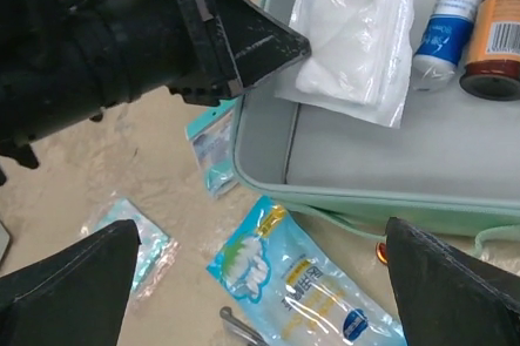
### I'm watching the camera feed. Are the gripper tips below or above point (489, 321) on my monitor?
above

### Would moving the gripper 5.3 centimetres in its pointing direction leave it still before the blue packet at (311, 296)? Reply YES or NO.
YES

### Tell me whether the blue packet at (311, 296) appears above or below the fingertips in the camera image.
below

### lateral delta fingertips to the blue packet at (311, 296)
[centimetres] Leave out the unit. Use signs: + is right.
+3.8

